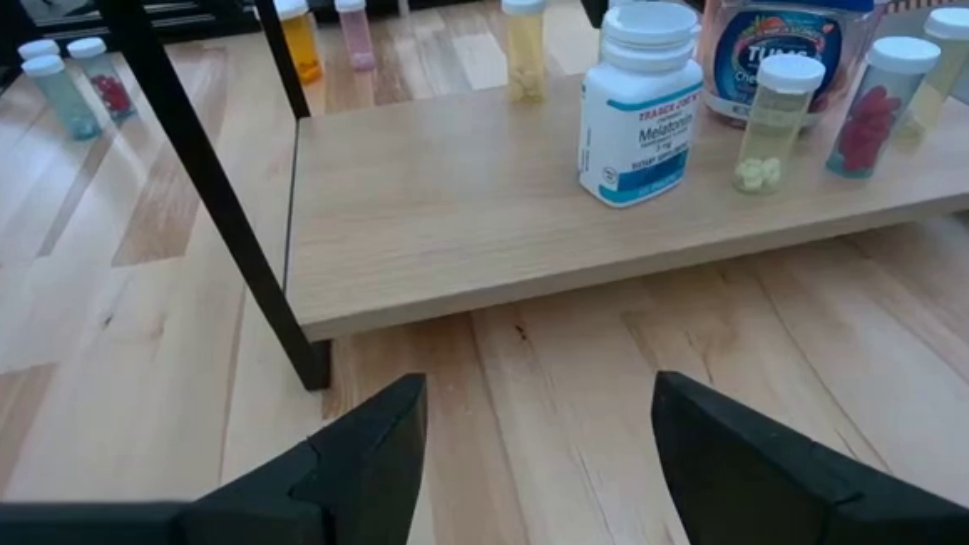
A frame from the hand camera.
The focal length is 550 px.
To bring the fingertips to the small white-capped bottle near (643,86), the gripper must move 0.05 m right, 0.06 m up and 0.16 m forward.
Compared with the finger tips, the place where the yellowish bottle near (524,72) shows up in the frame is higher.
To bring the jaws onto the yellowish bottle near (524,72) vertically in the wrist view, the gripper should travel 0.07 m up.
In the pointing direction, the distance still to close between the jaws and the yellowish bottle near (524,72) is 0.29 m.
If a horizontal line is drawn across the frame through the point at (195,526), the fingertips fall above it.
